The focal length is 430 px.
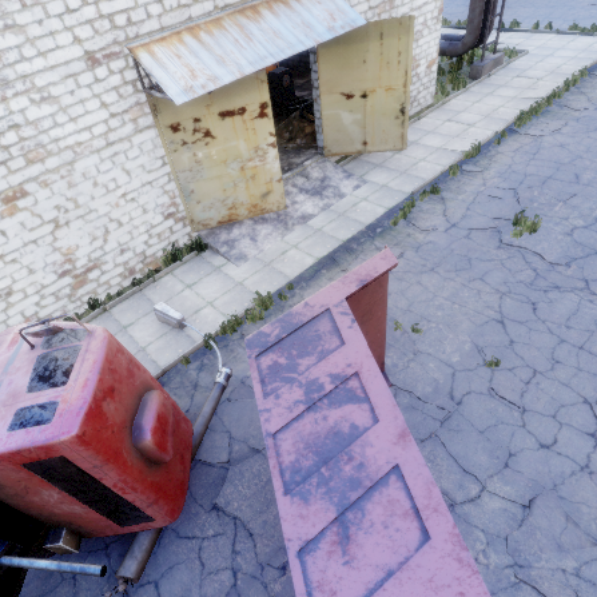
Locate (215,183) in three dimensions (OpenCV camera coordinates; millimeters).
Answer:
(-2345, -3186, 11816)

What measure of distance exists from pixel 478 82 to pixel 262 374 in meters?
19.1

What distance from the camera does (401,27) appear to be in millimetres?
12271

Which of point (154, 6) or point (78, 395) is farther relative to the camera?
point (154, 6)

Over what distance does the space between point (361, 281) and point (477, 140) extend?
1165 cm

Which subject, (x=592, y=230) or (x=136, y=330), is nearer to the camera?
(x=136, y=330)

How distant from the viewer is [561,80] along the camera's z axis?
18161 millimetres

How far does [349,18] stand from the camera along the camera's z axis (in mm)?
11474

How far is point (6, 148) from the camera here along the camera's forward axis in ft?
27.5

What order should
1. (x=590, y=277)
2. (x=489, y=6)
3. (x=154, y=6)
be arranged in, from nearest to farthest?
(x=154, y=6), (x=590, y=277), (x=489, y=6)

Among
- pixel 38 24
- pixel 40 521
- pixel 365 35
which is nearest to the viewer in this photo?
pixel 40 521

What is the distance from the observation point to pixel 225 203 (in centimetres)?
1228

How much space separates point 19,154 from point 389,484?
9.37m

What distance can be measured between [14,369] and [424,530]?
5.51m

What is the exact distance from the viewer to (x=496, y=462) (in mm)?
7195

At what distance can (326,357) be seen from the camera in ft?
17.0

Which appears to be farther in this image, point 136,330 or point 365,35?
point 365,35

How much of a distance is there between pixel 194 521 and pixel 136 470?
197cm

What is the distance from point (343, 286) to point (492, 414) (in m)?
4.01

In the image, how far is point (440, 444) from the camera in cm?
751

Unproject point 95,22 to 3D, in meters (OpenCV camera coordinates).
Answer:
(-4.19, -5.66, 8.57)

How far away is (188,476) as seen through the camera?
6.88 meters

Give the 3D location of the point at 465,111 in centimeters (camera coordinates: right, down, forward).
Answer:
(641, -724, 1724)
